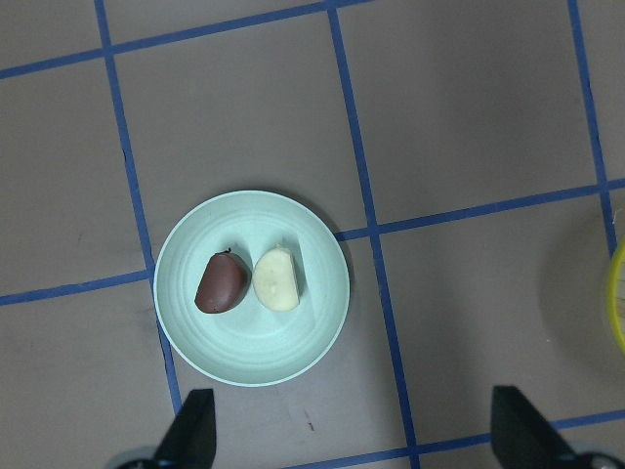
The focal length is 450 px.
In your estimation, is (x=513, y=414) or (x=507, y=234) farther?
(x=507, y=234)

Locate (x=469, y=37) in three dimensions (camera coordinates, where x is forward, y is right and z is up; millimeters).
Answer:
(470, 159, 204)

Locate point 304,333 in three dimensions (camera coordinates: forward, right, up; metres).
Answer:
(0.480, -0.013, -0.106)

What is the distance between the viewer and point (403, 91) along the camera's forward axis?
474 millimetres

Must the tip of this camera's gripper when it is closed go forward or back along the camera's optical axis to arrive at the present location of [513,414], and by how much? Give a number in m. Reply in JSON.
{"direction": "back", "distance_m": 0.030}

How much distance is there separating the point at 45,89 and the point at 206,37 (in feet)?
0.60

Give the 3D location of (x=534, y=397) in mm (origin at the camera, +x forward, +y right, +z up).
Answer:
(479, 231, -174)

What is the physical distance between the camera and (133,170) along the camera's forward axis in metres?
0.49

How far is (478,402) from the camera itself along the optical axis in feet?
1.58

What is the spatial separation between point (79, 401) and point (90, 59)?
1.223ft

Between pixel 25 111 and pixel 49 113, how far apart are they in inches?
1.04

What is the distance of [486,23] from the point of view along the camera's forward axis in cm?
46.9

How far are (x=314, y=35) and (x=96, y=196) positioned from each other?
11.46 inches

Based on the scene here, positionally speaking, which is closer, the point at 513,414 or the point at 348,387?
the point at 513,414

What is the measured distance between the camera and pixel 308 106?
1.567ft

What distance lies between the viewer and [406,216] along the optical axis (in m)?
0.48

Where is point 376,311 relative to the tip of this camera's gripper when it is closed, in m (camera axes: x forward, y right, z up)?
(0.321, 0.052, -0.024)

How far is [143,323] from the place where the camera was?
0.49 meters

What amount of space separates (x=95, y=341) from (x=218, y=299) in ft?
0.54

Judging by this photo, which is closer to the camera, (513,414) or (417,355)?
(513,414)

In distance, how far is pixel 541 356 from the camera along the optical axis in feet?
1.56

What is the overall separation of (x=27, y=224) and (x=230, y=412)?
11.91 inches

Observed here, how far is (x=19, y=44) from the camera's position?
487 millimetres

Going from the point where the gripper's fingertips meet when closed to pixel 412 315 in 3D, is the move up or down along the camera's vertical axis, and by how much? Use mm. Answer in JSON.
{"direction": "down", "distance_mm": 28}

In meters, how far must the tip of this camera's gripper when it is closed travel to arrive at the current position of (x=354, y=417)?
0.35
